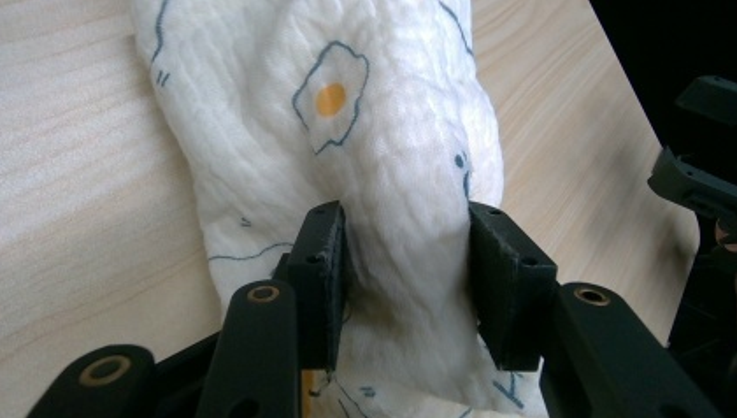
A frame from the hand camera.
camera depth of the cloth at (350, 130): 4 inches
spatial distance the cloth at (350, 130) to the point at (237, 20): 2 inches
sensor-to-point at (185, 157) distance: 5 inches
the point at (581, 194) depth value: 10 inches
